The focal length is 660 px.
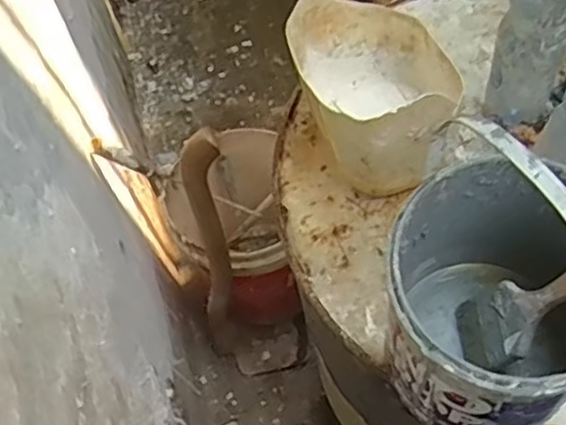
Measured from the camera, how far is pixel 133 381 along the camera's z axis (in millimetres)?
1010

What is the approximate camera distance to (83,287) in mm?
928

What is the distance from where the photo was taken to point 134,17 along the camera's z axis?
227.5 centimetres

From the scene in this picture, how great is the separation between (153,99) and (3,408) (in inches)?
60.21

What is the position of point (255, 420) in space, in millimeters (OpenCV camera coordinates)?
(-57, 473, 1511)

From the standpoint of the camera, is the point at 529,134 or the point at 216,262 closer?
the point at 529,134

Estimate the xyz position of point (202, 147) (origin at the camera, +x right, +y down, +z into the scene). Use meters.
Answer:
(-0.105, -0.087, 0.940)

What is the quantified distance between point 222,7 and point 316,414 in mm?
1372

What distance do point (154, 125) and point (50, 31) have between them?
0.700 meters

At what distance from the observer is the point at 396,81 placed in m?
0.784

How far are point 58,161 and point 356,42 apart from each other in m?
0.502

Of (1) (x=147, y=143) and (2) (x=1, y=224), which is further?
(1) (x=147, y=143)

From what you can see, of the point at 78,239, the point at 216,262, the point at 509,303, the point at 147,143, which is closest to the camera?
the point at 509,303

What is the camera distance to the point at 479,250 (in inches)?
24.90

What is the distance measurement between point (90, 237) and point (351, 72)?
49.0 cm

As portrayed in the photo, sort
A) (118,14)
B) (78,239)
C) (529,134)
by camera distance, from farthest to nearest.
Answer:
1. (118,14)
2. (78,239)
3. (529,134)

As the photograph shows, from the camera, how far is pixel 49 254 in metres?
0.850

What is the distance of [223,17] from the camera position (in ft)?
7.302

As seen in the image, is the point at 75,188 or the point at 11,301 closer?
the point at 11,301

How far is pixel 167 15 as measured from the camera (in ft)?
7.417

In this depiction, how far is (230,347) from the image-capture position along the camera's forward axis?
1.589 m

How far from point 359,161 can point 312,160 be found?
125 mm

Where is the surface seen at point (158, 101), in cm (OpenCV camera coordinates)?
(-35.2, -32.0, 203.5)
